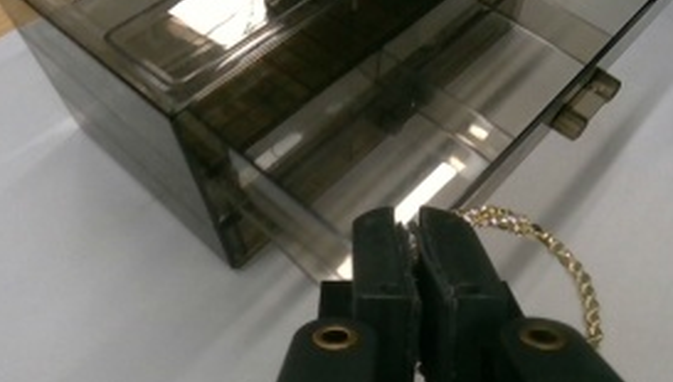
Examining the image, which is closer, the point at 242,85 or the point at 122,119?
the point at 242,85

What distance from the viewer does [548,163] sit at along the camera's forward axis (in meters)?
0.28

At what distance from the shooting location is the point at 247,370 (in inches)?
8.82

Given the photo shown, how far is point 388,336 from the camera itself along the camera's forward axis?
0.255ft

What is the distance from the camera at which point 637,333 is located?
0.23 meters

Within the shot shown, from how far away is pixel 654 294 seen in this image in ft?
0.78

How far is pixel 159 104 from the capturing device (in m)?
0.17

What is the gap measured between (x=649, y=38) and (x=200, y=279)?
12.13 inches

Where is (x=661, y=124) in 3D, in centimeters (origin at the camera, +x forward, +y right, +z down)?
(29.6, 18.3, -3.7)

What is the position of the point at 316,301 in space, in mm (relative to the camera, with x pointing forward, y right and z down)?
(240, -9, 50)

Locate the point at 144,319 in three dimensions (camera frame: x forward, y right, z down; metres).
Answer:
(0.239, -0.086, 0.058)

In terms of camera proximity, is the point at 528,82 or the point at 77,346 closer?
the point at 77,346

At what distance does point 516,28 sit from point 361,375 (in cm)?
32.8

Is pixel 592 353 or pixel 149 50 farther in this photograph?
pixel 149 50

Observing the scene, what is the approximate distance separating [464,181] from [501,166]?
106 mm

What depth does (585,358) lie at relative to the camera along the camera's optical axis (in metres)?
0.07

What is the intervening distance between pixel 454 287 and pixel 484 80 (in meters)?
0.26

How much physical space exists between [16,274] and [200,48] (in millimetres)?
151

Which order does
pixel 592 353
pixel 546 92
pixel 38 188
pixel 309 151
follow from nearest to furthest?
pixel 592 353 → pixel 309 151 → pixel 38 188 → pixel 546 92

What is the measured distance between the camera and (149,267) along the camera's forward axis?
0.831 feet

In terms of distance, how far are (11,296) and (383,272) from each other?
228 millimetres

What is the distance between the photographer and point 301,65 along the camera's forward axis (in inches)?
7.92

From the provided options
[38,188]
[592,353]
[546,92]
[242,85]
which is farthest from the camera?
[546,92]
